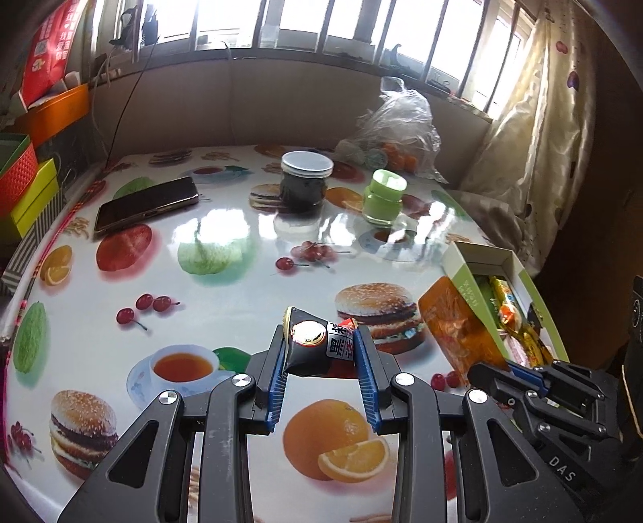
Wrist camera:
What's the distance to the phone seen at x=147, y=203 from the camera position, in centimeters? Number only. 27.1
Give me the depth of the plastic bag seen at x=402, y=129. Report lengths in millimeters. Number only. 404
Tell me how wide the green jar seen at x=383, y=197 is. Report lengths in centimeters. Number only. 5.1
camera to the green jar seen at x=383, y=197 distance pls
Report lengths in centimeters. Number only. 30.8
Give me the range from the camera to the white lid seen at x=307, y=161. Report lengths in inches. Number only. 12.1
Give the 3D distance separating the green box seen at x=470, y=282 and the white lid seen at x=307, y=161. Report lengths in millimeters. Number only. 253
